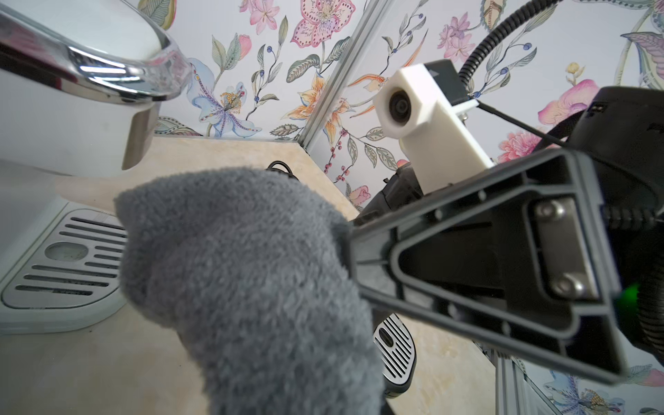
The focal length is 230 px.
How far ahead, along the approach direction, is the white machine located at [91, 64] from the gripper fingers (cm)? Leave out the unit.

5.9

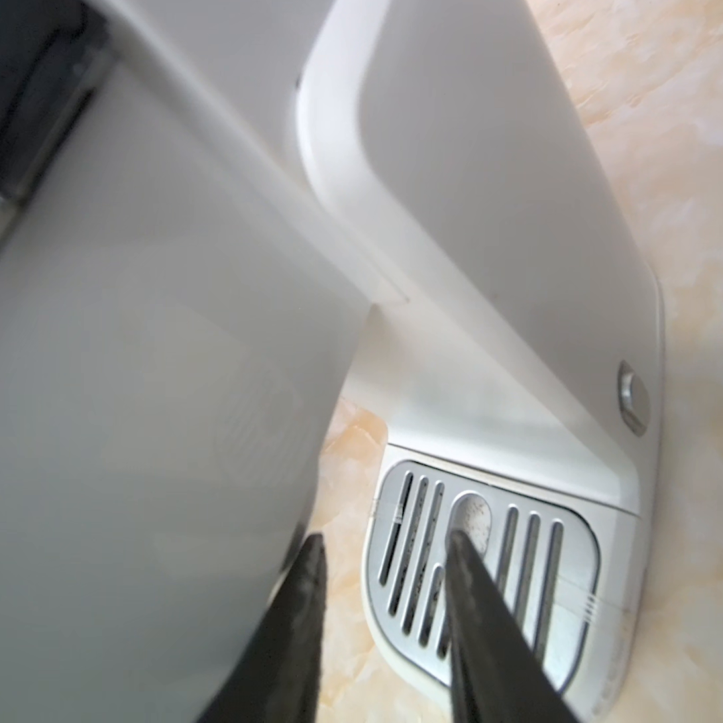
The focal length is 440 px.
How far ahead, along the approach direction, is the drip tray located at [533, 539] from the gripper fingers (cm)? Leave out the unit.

5.5

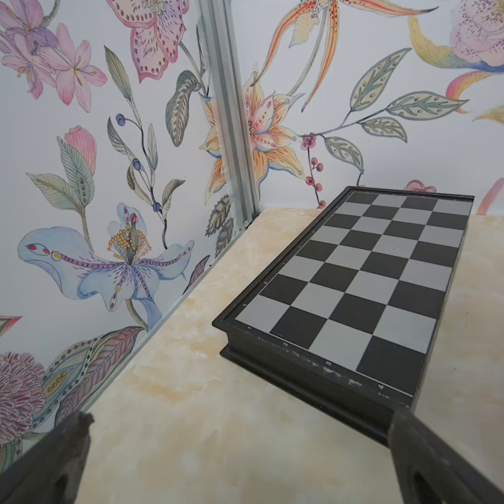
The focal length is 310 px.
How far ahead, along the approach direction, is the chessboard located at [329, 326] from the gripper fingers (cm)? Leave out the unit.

13.2

